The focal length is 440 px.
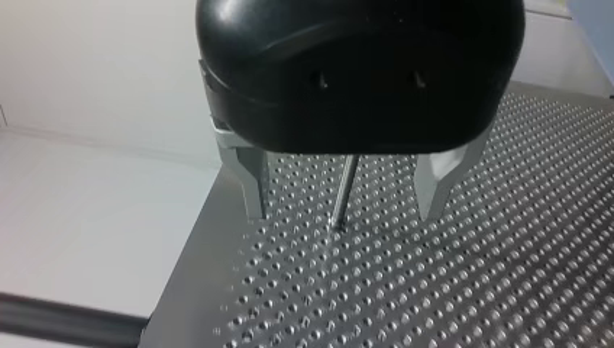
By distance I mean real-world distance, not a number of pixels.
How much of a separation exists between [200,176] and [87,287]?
1.814ft

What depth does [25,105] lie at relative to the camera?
149.2cm

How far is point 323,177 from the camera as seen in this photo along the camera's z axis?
49.6 centimetres

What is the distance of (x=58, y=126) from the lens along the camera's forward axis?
60.42 inches

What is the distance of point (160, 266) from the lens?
1.208 metres

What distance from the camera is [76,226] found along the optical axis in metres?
1.277

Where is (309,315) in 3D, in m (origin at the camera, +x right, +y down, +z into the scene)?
(-0.002, 0.101, 0.348)

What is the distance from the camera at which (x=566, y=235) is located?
47.7 cm

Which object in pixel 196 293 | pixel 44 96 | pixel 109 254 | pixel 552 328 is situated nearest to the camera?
pixel 196 293

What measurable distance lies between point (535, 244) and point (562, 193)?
12.4 cm

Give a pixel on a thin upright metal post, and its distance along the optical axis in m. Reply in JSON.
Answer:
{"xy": [346, 189], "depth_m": 0.407}

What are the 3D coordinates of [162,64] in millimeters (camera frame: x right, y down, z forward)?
(-457, -377, 1353)

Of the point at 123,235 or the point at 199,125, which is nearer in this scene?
the point at 123,235

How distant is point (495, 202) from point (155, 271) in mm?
954

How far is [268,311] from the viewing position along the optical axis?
34.5cm

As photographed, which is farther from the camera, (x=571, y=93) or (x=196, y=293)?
(x=571, y=93)

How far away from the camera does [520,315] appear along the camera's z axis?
38.0 centimetres

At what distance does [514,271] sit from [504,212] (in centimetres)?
9.2
